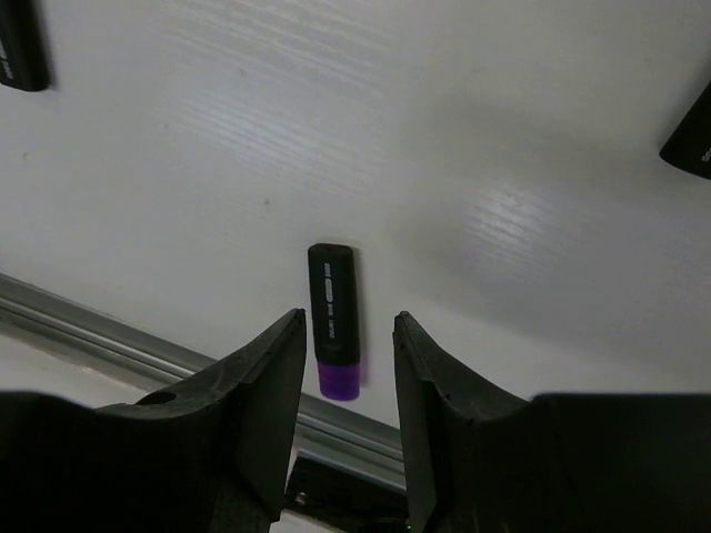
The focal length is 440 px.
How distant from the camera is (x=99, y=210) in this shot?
251mm

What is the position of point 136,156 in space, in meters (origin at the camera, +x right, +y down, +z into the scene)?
(-0.118, -0.055, 0.224)

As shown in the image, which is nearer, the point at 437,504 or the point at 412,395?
the point at 437,504

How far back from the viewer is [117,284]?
0.932 ft

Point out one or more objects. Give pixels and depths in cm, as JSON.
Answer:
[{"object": "metal rail", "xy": [101, 334], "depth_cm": 32.3}, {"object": "purple-capped marker", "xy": [331, 289], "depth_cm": 22.7}]

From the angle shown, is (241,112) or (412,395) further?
(241,112)

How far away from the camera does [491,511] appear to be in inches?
1.82

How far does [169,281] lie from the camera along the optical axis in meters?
0.270

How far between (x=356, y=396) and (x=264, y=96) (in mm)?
181

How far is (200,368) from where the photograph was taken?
31.5 cm

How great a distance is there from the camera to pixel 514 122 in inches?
6.78

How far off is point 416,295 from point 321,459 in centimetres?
18.2

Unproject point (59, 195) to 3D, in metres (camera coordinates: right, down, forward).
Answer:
(-0.179, -0.039, 0.252)

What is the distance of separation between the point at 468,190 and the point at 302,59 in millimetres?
89

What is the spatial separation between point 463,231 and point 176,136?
0.147 m

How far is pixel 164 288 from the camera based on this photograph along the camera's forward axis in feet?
0.900

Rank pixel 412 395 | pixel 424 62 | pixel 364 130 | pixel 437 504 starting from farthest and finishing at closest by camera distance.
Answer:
1. pixel 364 130
2. pixel 424 62
3. pixel 412 395
4. pixel 437 504

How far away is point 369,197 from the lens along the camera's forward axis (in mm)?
206
